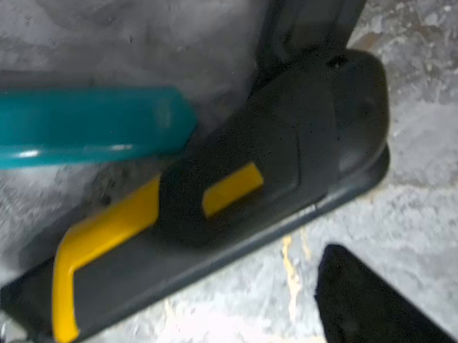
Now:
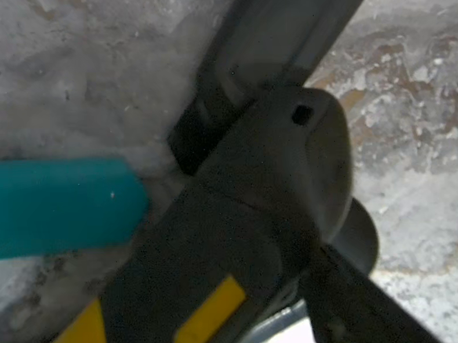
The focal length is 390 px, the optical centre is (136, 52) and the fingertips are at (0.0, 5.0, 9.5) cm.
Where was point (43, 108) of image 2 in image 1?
[112, 49]
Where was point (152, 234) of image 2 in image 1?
[202, 143]
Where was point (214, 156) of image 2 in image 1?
[262, 91]
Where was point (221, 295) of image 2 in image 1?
[244, 173]
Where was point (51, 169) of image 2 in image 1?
[121, 94]
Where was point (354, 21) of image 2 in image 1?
out of view
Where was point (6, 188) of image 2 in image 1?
[86, 107]
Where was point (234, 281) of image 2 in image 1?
[255, 167]
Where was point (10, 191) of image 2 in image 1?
[89, 109]
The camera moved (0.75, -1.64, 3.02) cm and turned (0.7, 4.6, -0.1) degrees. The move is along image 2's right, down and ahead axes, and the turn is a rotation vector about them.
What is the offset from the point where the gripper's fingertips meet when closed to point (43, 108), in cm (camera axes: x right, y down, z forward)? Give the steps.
In image 1: (112, 49)
Lens distortion: small
With the camera's turn undone = (112, 49) rotated by (-0.7, -4.6, 0.1) degrees = (80, 54)
Disparity in y = 54 - 108 = -54 px
Pixels from centre = 54 - 52 = 2 px
Depth = (focal length × move down - pixels from centre × move ahead) / disparity = (390 × (-1.64) - 2 × 3.02) / (-54) = (-639.6 - 6.04) / (-54) = -645.64 / (-54) = 12.0 cm
Right of the camera = (x - centre x) × depth / focal length = (43 - 136) × 12.0 / 390 = -2.9 cm
Down from the camera = (y - centre y) × depth / focal length = (108 - 52) × 12.0 / 390 = 1.7 cm
From the fingertips = (right, down, depth) - fingertips = (-2.9, 1.7, 12.0) - (0.0, 5.0, 9.5) = (-2.9, -3.3, 2.5) cm
Would the fingertips close on that exact spot? no
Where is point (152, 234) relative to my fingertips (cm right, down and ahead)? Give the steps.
In image 1: (202, 143)
Lens distortion: small
With the camera's turn undone = (202, 143) rotated by (-0.7, -4.6, 0.1) degrees = (170, 147)
Disparity in y = 147 - 234 = -87 px
Pixels from centre = 147 - 52 = 95 px
Depth = (focal length × move down - pixels from centre × move ahead) / disparity = (390 × (-1.64) - 95 × 3.02) / (-87) = (-639.6 - 286.9) / (-87) = -926.5 / (-87) = 10.6 cm
Right of the camera ≈ 0.4 cm
Down from the camera ≈ 4.7 cm
From the fingertips = (right, down, depth) - fingertips = (0.4, 4.7, 10.6) - (0.0, 5.0, 9.5) = (0.4, -0.3, 1.1) cm
Would the fingertips close on that exact spot? maybe
